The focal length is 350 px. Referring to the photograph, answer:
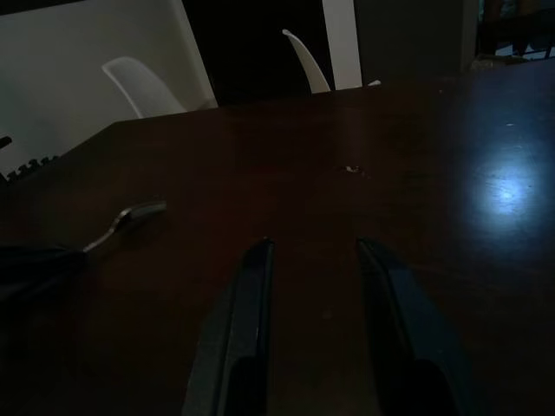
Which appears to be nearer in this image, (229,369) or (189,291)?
(229,369)

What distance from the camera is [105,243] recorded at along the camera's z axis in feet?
1.108

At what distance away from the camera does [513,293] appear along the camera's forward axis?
0.621 feet

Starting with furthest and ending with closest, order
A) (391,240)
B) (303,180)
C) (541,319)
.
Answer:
(303,180), (391,240), (541,319)

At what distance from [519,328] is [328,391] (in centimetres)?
9.8

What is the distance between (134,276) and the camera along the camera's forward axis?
28.3 centimetres

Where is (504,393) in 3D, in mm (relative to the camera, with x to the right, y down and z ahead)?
(97, 79, 151)

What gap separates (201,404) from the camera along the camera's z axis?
62mm

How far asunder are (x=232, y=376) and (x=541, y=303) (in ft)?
0.609

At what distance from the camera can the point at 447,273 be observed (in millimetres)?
211

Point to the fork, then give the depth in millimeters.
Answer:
(126,222), 361 millimeters

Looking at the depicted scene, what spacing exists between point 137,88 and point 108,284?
109.4 centimetres

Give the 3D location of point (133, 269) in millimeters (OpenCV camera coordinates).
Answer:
(-116, 52, 290)

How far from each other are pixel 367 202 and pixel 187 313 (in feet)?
0.529

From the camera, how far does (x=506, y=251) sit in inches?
8.40

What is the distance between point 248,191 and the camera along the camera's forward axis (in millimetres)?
354

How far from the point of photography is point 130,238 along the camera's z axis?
33.2 centimetres

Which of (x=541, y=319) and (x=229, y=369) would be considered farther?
(x=541, y=319)
